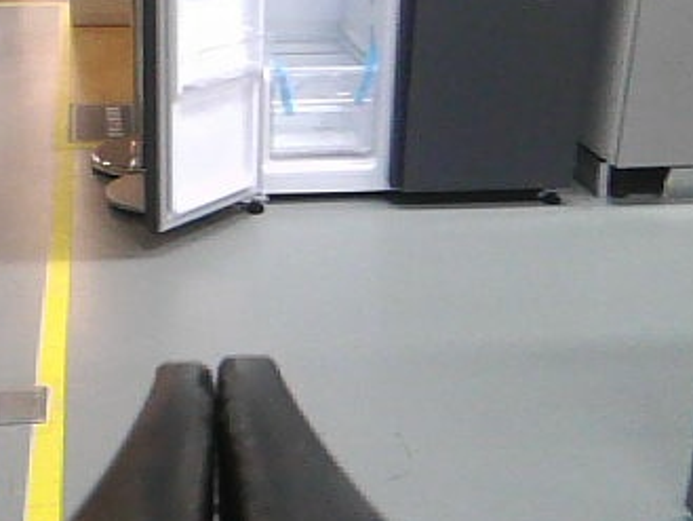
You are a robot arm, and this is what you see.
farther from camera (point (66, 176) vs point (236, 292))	point (66, 176)
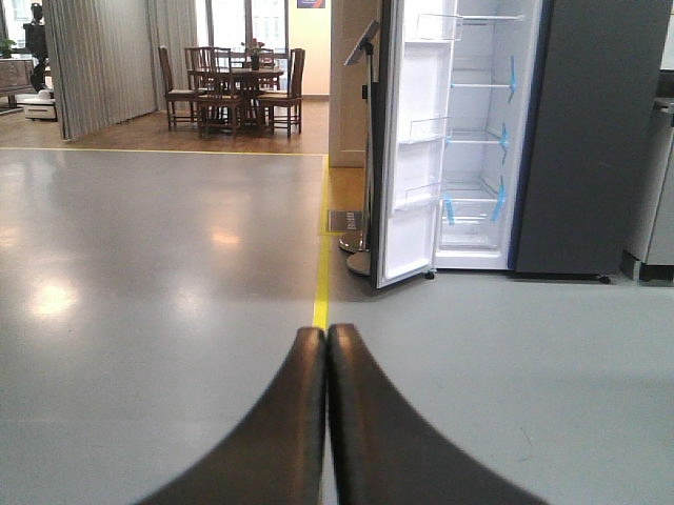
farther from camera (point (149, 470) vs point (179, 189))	point (179, 189)
